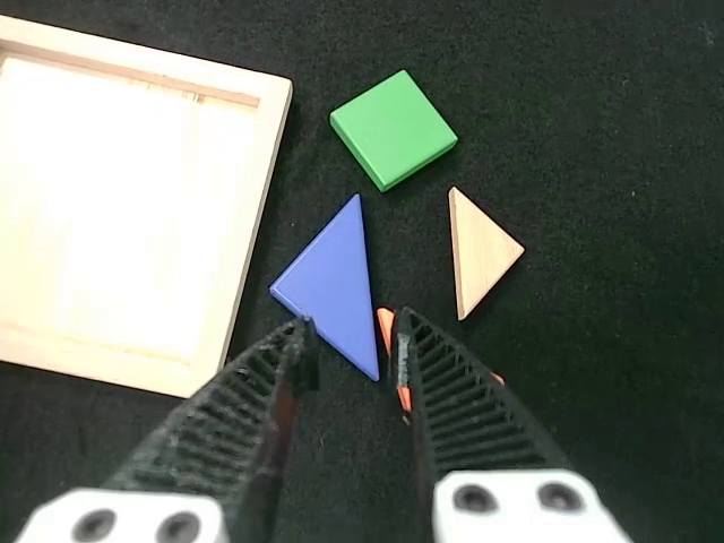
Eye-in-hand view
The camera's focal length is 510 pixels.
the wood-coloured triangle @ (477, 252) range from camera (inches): 7.3
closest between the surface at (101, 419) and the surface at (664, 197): surface at (101, 419)
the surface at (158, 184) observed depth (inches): 7.4
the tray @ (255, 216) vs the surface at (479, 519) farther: tray @ (255, 216)
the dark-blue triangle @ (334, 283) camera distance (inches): 7.0
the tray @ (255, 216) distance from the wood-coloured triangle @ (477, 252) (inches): 3.2
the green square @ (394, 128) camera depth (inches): 7.6
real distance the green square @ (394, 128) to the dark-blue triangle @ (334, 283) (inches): 2.5
